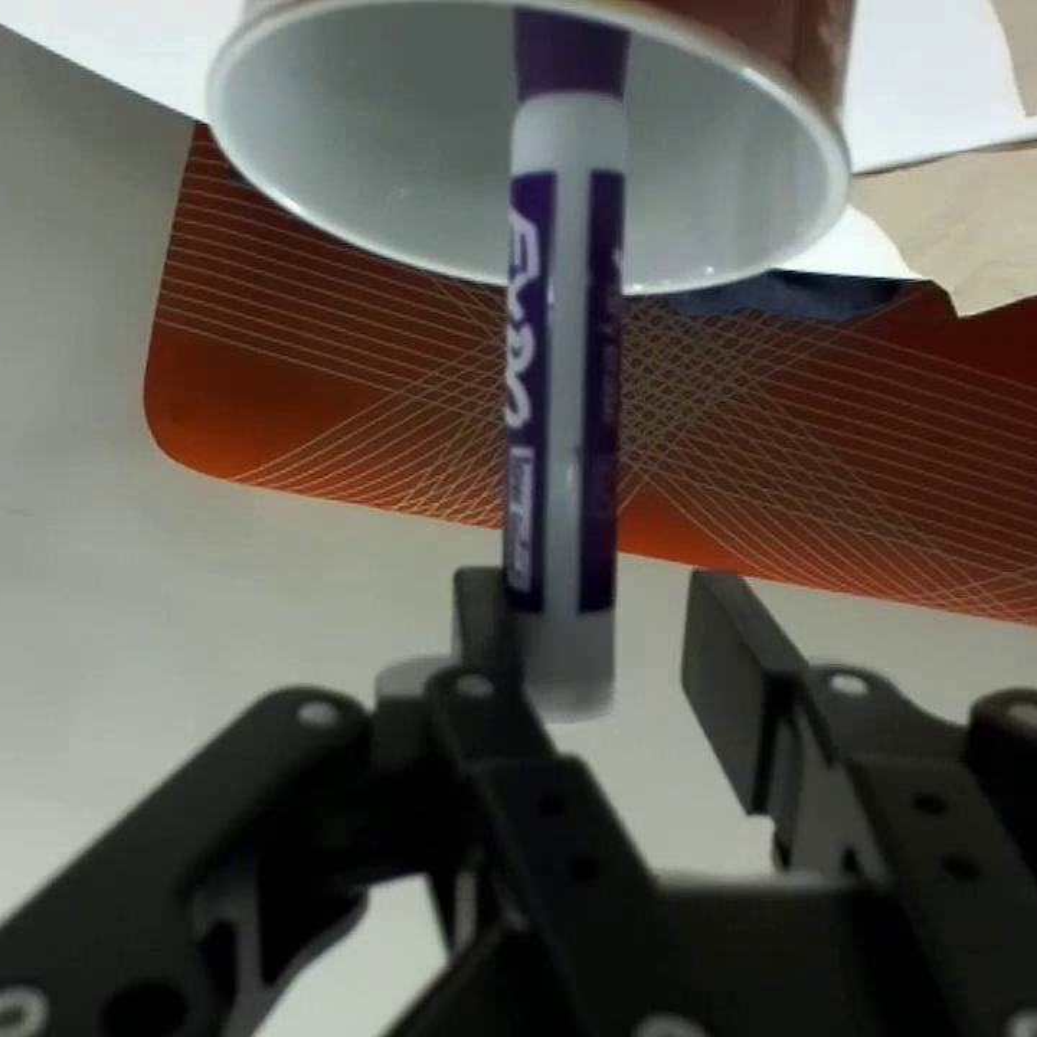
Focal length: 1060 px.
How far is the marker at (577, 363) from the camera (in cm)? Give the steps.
Physical size: about 1.7 cm
Opposite edges: (506, 363), (618, 364)
Apparent size = sqrt((618 - 506)^2 + (364 - 363)^2) = 112 px
Depth = focal length * physical size / apparent size = 1060 * 1.7 / 112 = 16.1 cm
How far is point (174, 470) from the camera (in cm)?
112.7
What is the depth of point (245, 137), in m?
0.16
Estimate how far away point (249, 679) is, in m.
1.16
